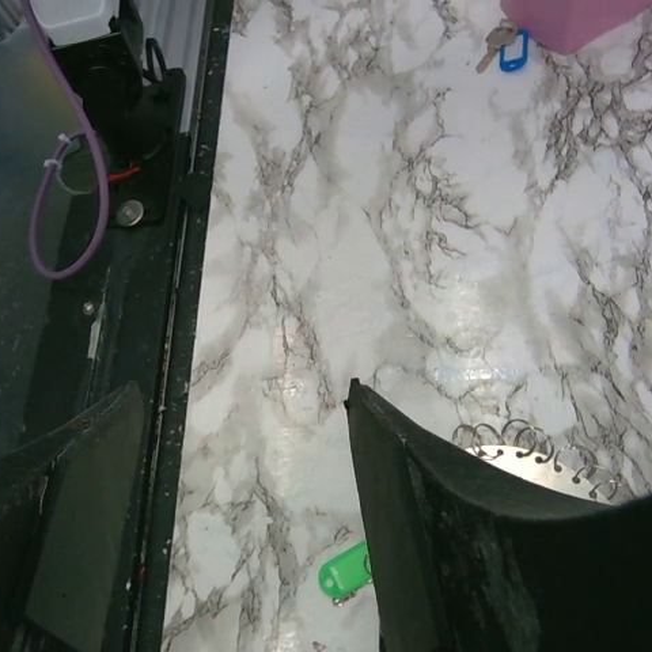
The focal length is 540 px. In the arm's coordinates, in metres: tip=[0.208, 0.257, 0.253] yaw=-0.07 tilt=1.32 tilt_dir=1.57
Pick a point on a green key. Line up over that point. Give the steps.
Green key: pixel (345, 573)
Where the gripper would land: (350, 503)
Gap right in the picture ≈ -0.006 m
Gap up in the picture ≈ -0.044 m
Picture right, in the arm's axes = (cos(yaw), sin(yaw)) = (cos(-0.07), sin(-0.07)) = (0.998, -0.070)
Picture up, in the arm's axes = (-sin(yaw), cos(yaw)) = (0.070, 0.998)
Move = gap right * picture right + gap up * picture up = -0.006 * (0.998, -0.070) + (-0.044) * (0.070, 0.998) = (-0.009, -0.043) m
Goal = tip + move = (0.208, 0.257) + (-0.009, -0.043) = (0.199, 0.214) m
Length of the move = sqrt((-0.009)^2 + (-0.043)^2) = 0.044 m
Lined up before the move (within 0.02 m)? 0.044 >= 0.02, so no
